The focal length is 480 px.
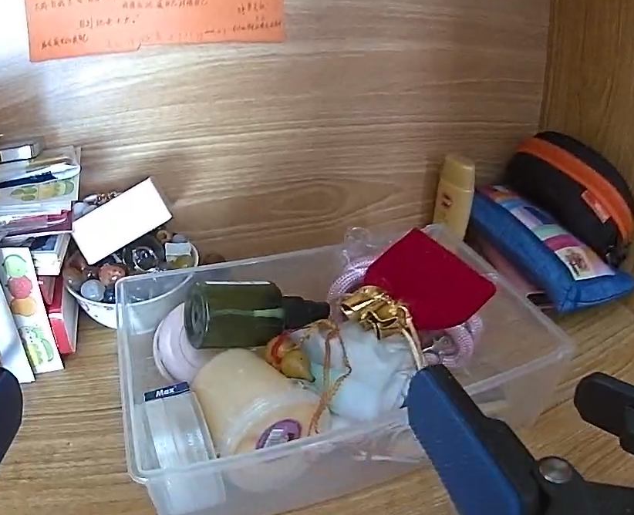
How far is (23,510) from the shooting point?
21.0 centimetres

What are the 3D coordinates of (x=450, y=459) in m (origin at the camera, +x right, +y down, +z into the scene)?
(0.030, 0.042, 0.092)

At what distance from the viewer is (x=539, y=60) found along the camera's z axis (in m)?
0.466

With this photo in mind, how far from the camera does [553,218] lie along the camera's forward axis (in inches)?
17.05

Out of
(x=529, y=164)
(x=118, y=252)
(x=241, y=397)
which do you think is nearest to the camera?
(x=241, y=397)

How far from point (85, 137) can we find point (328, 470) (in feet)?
1.007

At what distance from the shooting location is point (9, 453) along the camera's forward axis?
241 mm

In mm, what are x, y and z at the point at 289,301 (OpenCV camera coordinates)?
(-17, 28, 301)

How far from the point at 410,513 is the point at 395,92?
354 millimetres

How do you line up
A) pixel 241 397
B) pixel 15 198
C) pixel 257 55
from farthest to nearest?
pixel 257 55 > pixel 15 198 > pixel 241 397

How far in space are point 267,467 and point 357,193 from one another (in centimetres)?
31.4

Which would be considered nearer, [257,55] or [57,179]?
[57,179]

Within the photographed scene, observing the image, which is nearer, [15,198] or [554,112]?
[15,198]

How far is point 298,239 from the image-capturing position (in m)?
0.465

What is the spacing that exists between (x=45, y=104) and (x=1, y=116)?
0.040 m

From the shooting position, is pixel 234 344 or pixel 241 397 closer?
pixel 241 397

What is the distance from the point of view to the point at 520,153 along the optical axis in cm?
47.2

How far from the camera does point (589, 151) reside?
1.322ft

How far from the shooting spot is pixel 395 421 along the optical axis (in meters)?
0.218

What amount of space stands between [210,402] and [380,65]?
1.069 ft

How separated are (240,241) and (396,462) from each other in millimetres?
261

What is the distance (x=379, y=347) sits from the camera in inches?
11.04

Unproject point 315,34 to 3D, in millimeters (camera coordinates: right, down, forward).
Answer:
(5, -189, 374)
